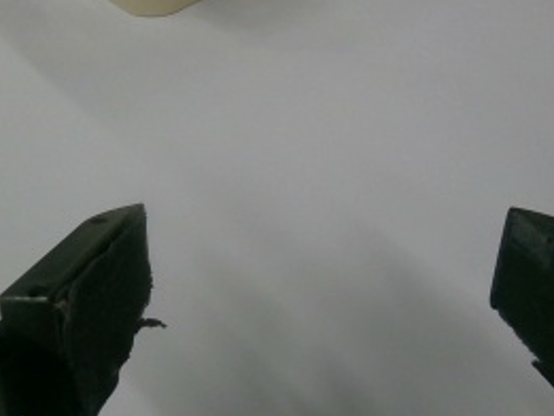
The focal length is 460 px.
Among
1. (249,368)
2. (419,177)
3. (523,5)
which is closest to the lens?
(249,368)

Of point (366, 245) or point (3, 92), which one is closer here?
point (366, 245)

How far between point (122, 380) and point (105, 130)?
131 millimetres

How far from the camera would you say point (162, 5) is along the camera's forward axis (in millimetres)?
288

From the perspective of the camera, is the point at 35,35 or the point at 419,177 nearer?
the point at 419,177

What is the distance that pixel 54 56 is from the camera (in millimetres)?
274

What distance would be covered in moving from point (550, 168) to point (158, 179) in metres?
0.195

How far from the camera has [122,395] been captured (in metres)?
0.168

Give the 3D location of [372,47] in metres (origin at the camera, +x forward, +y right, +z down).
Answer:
(0.282, 0.058, -0.098)

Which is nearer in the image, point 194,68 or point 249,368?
point 249,368

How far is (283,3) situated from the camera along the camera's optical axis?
0.307 metres

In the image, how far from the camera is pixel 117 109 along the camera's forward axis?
0.250 metres

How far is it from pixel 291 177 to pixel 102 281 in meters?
0.157

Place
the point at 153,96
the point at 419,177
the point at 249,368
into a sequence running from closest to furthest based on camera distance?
the point at 249,368 < the point at 419,177 < the point at 153,96

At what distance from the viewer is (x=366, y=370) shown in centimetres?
17.4

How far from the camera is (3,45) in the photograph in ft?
0.917

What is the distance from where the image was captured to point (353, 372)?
174 millimetres

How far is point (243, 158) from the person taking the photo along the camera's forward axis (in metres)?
0.232

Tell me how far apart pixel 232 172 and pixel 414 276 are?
0.098 m

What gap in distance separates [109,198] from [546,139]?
0.225m

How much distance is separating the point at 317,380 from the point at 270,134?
0.411 feet

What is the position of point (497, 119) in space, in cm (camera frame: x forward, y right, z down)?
(25.0, 12.0, -4.8)

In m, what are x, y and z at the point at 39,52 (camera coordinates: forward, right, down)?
(0.276, -0.143, -0.094)
